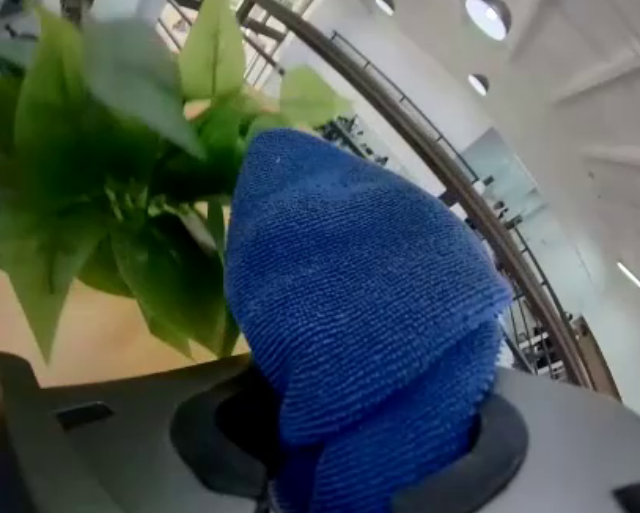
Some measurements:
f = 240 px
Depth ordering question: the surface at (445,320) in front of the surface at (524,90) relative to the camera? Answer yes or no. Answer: Yes
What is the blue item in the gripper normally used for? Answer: It is normally used for wiping and cleaning surfaces.
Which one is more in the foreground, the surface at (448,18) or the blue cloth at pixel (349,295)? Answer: The blue cloth at pixel (349,295)
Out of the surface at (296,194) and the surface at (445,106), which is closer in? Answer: The surface at (296,194)
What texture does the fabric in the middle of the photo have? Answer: It has a fuzzy texture with fine ridges running across it.
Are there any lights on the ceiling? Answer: Yes, there are lights on the ceiling.
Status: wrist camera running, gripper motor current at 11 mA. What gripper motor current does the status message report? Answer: 11 mA
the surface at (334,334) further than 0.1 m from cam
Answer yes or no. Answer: No
